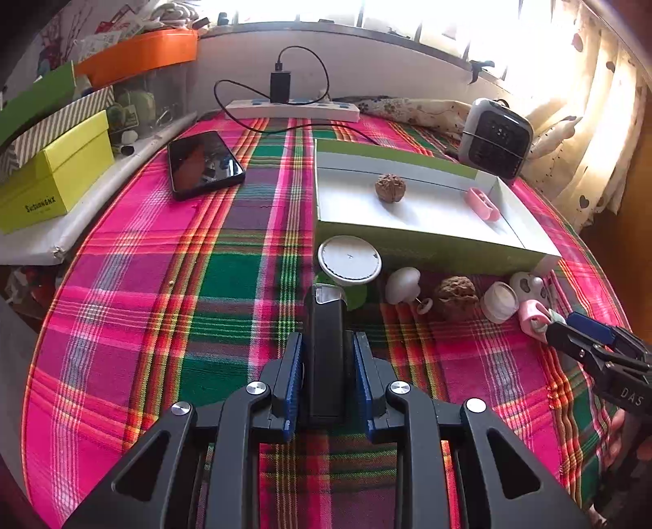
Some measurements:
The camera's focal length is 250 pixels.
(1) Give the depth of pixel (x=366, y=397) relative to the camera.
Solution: 0.075 m.
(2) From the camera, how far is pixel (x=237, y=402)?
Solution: 0.070 m.
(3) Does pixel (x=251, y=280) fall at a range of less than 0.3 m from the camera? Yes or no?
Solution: Yes.
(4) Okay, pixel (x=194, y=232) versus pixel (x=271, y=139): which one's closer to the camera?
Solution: Pixel (x=194, y=232).
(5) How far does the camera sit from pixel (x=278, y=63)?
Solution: 0.340 m.
